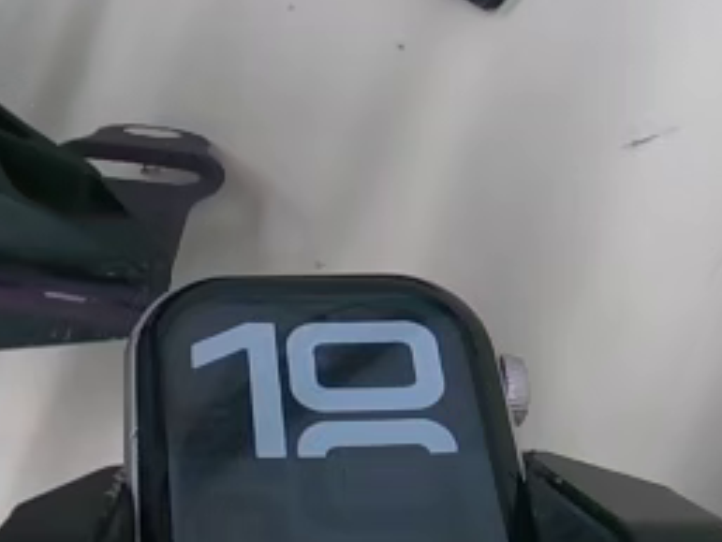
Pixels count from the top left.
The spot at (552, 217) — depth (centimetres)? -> 15.7 cm
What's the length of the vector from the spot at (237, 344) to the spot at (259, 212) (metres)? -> 0.093 m
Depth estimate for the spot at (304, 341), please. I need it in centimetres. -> 9.9 cm
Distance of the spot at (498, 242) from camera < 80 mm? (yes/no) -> no
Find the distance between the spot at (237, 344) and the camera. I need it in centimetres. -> 9.8 cm
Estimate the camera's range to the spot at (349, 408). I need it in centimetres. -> 9.5 cm
